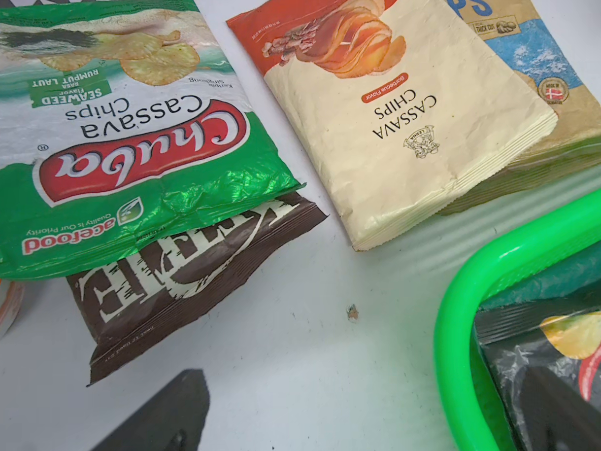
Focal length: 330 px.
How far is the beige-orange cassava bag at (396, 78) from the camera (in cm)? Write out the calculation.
Actual size ≈ 18.9 cm
Edge pixels: (299, 136), (474, 32)
Size in pixels = √((474 - 299)² + (136 - 32)²) = 204 px
Depth = focal length · actual size / size in pixels = 330 · 18.9 / 204 = 30.6 cm
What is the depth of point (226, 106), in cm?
28.6
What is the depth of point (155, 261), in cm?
22.4
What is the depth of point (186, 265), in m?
0.229
